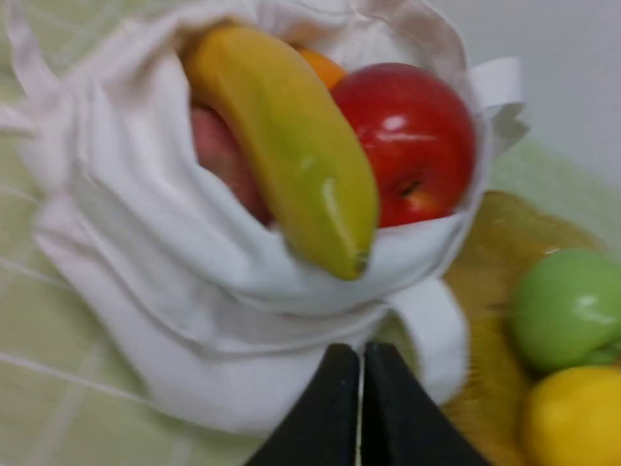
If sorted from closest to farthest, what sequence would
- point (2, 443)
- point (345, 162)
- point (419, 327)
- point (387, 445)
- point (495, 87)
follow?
point (387, 445) < point (345, 162) < point (2, 443) < point (419, 327) < point (495, 87)

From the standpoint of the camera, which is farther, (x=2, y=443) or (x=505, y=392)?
(x=505, y=392)

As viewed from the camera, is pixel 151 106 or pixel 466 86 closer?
pixel 151 106

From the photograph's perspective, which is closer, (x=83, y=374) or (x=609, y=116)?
(x=83, y=374)

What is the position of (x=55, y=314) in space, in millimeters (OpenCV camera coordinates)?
(-103, 33, 246)

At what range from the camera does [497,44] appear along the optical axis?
55.4 cm

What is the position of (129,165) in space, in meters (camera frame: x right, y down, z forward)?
(-0.059, -0.022, 0.196)

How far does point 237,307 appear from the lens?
21.6 cm

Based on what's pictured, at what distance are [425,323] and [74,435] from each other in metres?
0.14

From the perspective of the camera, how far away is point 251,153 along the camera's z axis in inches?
7.88

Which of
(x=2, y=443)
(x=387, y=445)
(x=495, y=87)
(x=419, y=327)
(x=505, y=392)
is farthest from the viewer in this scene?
(x=505, y=392)

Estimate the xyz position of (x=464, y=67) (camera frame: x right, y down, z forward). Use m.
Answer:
(0.083, -0.089, 0.312)

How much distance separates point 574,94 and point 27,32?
48.9cm

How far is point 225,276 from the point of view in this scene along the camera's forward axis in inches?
7.40

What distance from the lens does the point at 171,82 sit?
21.8cm

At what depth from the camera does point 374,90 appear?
0.24 m

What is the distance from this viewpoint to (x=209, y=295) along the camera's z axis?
0.685 feet

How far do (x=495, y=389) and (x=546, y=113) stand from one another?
0.36 metres

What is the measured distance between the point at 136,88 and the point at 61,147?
0.05m

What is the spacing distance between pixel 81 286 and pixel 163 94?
76mm

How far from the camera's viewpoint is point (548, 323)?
1.159 ft

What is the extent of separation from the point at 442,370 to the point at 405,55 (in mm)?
195

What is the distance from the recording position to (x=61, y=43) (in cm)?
37.2
